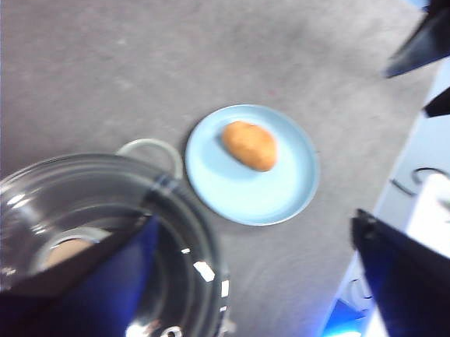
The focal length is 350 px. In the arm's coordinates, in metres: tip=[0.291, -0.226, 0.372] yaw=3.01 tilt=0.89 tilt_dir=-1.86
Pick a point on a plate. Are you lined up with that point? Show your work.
Plate: pixel (249, 189)
Where the gripper would land if lowered straight down: (203, 313)
Offset right in the image ≈ 0.057 m
Offset up in the image ≈ 0.167 m
Image right, in the arm's axes = (cos(yaw), sin(yaw)) = (cos(3.01), sin(3.01)) = (-0.991, 0.131)
Image up, in the arm's axes = (-sin(yaw), cos(yaw)) = (-0.131, -0.991)
Move = offset right * image right + offset up * image up = 0.057 * (-0.991, 0.131) + 0.167 * (-0.131, -0.991) = (-0.078, -0.158) m
Target = tip + move = (0.291, -0.226) + (-0.078, -0.158) = (0.213, -0.384) m
Length of the move = sqrt((-0.078)^2 + (-0.158)^2) = 0.176 m
Lined up (within 0.02 m)? 0.176 >= 0.02, so no
